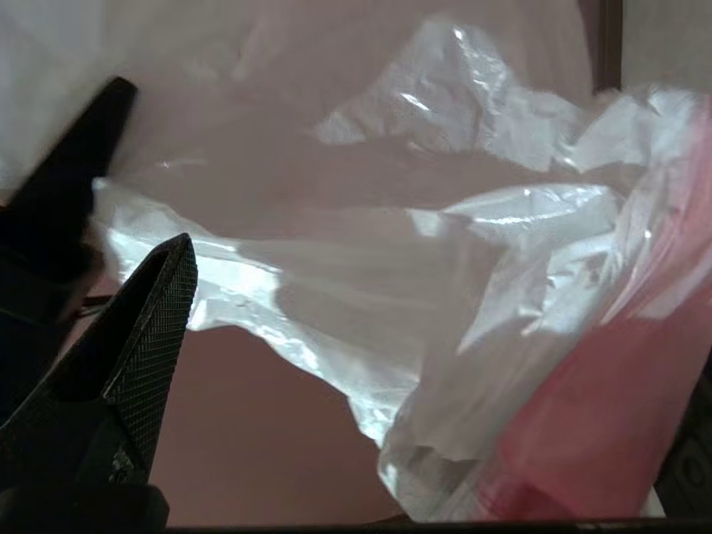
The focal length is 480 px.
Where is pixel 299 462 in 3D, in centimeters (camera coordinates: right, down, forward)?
(-8.1, 27.0, 66.1)

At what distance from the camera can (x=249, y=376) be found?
616 mm

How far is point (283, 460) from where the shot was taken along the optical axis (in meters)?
0.65

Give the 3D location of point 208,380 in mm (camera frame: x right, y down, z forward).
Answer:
(-189, 142, 601)

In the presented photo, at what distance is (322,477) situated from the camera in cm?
67.6

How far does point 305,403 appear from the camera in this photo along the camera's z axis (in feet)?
2.13

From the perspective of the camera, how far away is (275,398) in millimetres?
633

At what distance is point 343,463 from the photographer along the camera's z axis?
2.244 feet

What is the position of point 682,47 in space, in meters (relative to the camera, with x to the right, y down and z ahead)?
(0.402, -0.271, 0.601)

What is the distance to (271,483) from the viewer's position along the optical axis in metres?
0.65

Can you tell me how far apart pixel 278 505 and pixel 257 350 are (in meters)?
0.23

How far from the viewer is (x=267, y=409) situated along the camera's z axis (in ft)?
2.08

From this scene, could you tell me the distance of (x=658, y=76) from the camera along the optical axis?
636mm
